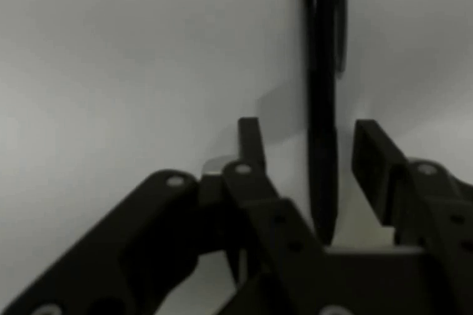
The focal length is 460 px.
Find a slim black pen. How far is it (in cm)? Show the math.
Position in the image: (321, 86)
Opposite edges: (305, 71), (344, 70)
Apparent size = sqrt((344 - 305)^2 + (71 - 70)^2) = 39 px
Physical size: about 1.5 cm
Distance from the camera = focal length * physical size / apparent size = 460 * 1.5 / 39 = 17.7 cm
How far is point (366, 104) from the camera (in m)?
0.177
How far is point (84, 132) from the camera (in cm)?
17.8
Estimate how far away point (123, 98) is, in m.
0.173
